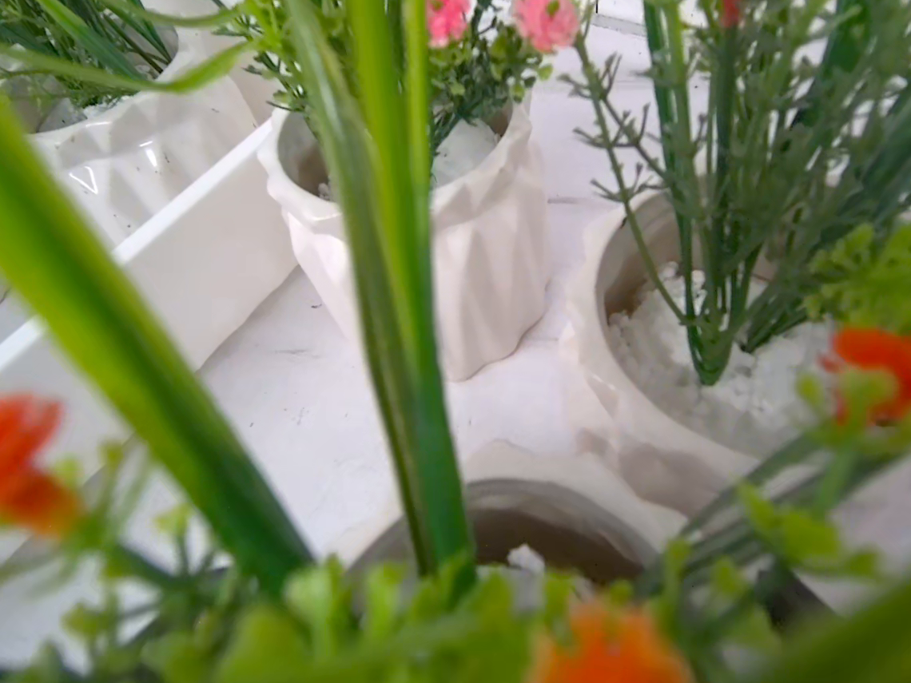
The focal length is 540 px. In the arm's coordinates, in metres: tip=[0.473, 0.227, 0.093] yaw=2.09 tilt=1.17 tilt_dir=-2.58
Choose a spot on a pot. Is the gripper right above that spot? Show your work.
Pot: pixel (488, 206)
Going straight down, the gripper lands at: (522, 660)
Gap right in the picture ≈ -0.003 m
Gap up in the picture ≈ 0.093 m
Picture right, in the arm's axes = (cos(yaw), sin(yaw)) = (cos(2.09), sin(2.09)) = (-0.496, 0.868)
Picture up, in the arm's axes = (-sin(yaw), cos(yaw)) = (-0.868, -0.496)
Move = gap right × picture right + gap up × picture up = -0.003 × (-0.496, 0.868) + 0.093 × (-0.868, -0.496) = (-0.079, -0.049) m
Goal = tip + move = (0.473, 0.227) + (-0.079, -0.049) = (0.394, 0.178) m
Distance to move = √((-0.079)² + (-0.049)²) = 0.093 m
Lined up (within 0.02 m)? 0.093 ≥ 0.02, so no
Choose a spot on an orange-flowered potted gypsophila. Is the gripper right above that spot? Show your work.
Orange-flowered potted gypsophila: pixel (248, 656)
Going straight down, the gripper lands at: (522, 660)
Gap right in the picture ≈ -0.013 m
Gap up in the picture ≈ -0.016 m
Picture right, in the arm's axes = (cos(yaw), sin(yaw)) = (cos(2.09), sin(2.09)) = (-0.496, 0.868)
Picture up, in the arm's axes = (-sin(yaw), cos(yaw)) = (-0.868, -0.496)
Move = gap right × picture right + gap up × picture up = -0.013 × (-0.496, 0.868) + (-0.016) × (-0.868, -0.496) = (0.020, -0.003) m
Goal = tip + move = (0.473, 0.227) + (0.020, -0.003) = (0.493, 0.224) m
Distance to move = √(0.020² + (-0.003)²) = 0.02022 m
Lined up (within 0.02 m)? 0.02022 ≥ 0.02, so no
